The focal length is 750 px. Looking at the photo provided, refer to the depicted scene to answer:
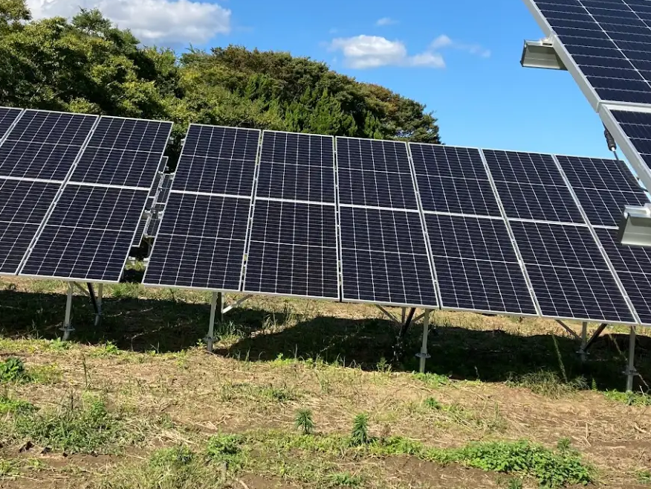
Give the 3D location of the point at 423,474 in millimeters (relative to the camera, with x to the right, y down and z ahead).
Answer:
(1153, 2716, 9118)

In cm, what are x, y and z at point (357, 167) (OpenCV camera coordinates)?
(69, -168, 1626)

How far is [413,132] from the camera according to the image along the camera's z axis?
6261 cm

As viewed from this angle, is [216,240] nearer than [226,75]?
Yes

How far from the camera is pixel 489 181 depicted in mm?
16279

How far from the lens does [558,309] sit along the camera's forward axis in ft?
41.6

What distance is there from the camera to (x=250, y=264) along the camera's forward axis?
42.2 feet

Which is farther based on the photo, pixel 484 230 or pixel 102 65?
pixel 102 65

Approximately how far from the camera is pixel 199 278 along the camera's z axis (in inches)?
488

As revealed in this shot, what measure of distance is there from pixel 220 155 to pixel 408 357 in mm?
5753

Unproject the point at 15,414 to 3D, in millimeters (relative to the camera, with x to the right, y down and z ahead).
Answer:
(-3929, 2144, 9529)

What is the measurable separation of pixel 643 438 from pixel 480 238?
4.55 metres

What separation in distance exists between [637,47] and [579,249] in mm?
6990

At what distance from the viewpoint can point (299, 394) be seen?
11.6m

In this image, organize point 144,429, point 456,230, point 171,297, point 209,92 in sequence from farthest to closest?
point 209,92
point 171,297
point 456,230
point 144,429

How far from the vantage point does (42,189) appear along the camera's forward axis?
1409 centimetres

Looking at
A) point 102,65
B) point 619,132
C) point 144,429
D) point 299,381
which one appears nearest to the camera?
point 619,132

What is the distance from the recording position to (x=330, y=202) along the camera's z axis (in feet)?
48.6

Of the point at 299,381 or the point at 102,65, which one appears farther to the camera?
the point at 102,65

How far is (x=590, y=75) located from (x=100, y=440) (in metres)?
6.80

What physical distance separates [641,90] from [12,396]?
341 inches

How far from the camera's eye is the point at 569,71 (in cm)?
709

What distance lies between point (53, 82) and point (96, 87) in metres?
1.77
